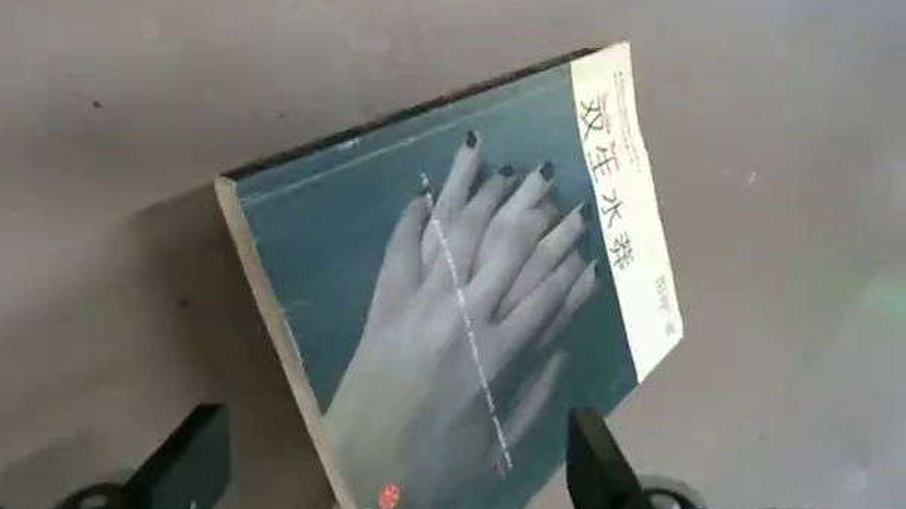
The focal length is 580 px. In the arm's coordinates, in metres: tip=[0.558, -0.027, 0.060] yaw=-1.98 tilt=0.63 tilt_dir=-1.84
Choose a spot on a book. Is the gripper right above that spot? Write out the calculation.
Book: pixel (453, 258)
Where the gripper would land: (351, 388)
Offset right in the picture ≈ 0.045 m
Offset up in the picture ≈ 0.038 m
Picture right, in the arm's axes = (cos(yaw), sin(yaw)) = (cos(-1.98), sin(-1.98)) = (-0.398, -0.917)
Picture up, in the arm's axes = (-sin(yaw), cos(yaw)) = (0.917, -0.398)
Move = offset right * picture right + offset up * picture up = 0.045 * (-0.398, -0.917) + 0.038 * (0.917, -0.398) = (0.017, -0.056) m
New position = tip + move = (0.558, -0.027) + (0.017, -0.056) = (0.575, -0.083) m
Length of the move = sqrt(0.017^2 + (-0.056)^2) = 0.059 m
Lined up (within 0.02 m)? 0.059 >= 0.02, so no
